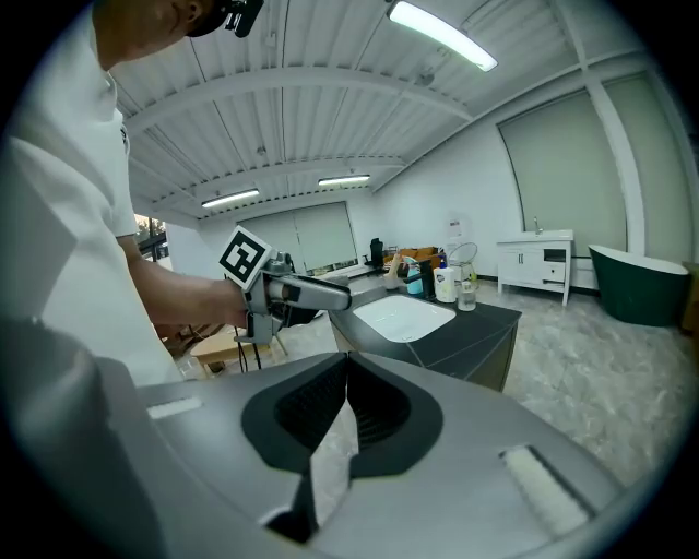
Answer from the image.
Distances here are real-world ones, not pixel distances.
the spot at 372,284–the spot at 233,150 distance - 383.0 centimetres.
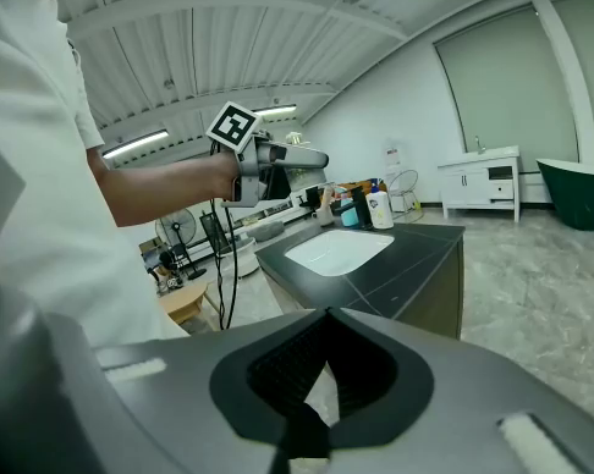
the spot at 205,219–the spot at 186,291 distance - 246.3 centimetres.
